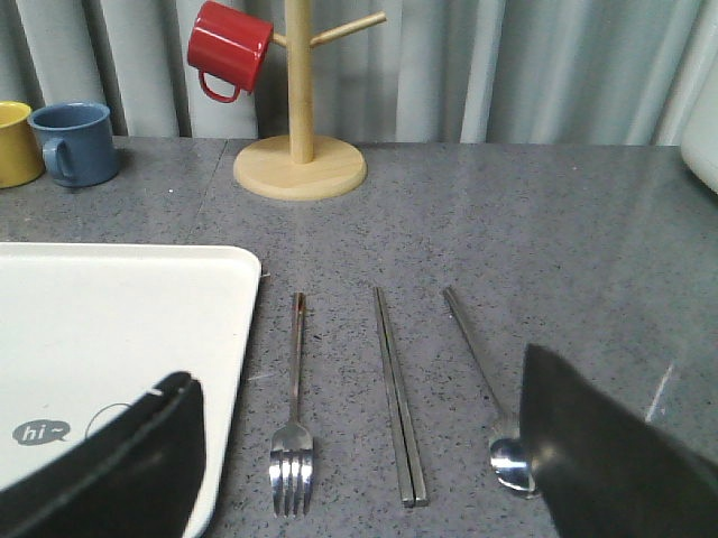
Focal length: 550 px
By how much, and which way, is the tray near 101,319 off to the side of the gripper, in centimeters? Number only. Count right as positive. -19.2
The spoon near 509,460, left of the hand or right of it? right
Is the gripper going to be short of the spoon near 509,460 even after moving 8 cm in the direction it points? yes
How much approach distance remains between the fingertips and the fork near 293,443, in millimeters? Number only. 170
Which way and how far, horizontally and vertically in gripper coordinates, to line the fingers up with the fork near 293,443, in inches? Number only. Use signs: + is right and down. [-1.6, 5.8]
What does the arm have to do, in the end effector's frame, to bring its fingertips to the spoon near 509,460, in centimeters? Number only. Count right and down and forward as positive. [8.6, 15.4, 16.4]
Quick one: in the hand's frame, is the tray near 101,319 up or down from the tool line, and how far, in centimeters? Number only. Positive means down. 11.6
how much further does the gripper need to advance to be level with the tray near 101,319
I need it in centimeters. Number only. 26.7
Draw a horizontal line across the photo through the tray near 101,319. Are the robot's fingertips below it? yes
